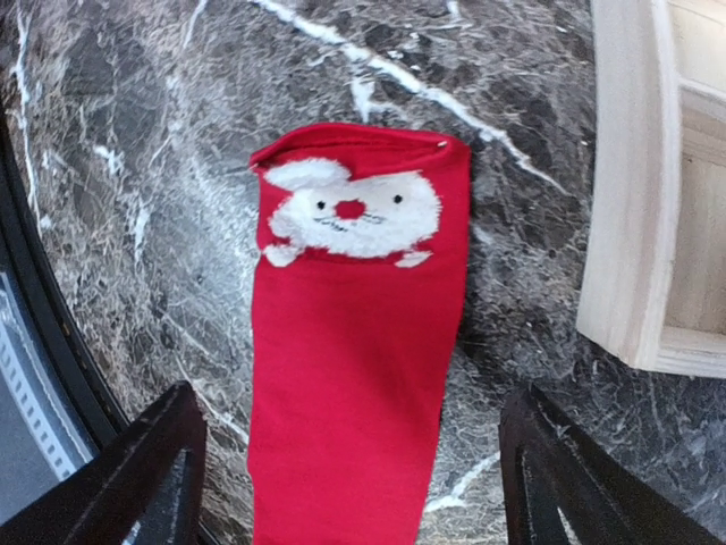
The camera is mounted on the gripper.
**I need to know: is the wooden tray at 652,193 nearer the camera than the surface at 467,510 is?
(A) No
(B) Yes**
B

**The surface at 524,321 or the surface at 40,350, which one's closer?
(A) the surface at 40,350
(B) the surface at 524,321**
B

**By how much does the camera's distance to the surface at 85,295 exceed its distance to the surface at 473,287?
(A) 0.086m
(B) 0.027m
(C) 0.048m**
C

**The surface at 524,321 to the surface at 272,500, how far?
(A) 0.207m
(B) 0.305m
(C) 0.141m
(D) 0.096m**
C

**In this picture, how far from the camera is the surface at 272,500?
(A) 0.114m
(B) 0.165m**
B

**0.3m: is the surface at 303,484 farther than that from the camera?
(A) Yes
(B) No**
B

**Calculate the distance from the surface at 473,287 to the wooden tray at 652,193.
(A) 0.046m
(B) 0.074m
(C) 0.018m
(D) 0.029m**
B

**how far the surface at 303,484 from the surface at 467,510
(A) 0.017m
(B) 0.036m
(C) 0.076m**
C

